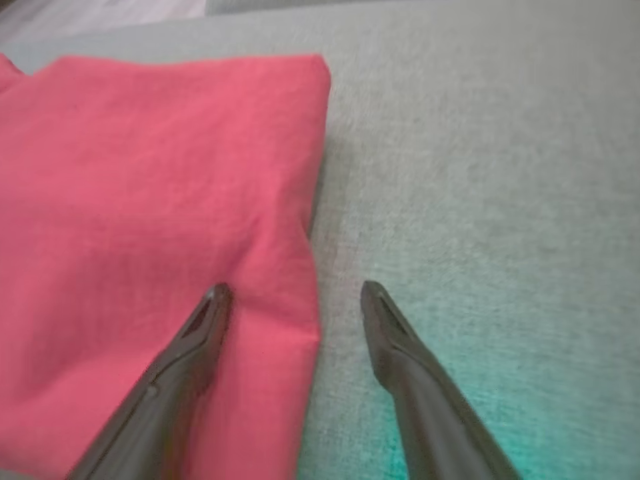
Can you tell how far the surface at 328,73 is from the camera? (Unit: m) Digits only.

0.127

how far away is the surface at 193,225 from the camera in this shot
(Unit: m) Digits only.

0.094

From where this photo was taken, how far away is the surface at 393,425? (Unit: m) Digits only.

0.085

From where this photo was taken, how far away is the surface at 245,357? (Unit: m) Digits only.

0.088

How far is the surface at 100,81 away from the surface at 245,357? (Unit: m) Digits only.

0.109

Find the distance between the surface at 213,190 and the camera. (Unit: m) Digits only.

0.099

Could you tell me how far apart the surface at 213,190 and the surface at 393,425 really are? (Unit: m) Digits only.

0.084

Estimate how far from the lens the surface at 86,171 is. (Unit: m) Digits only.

0.100

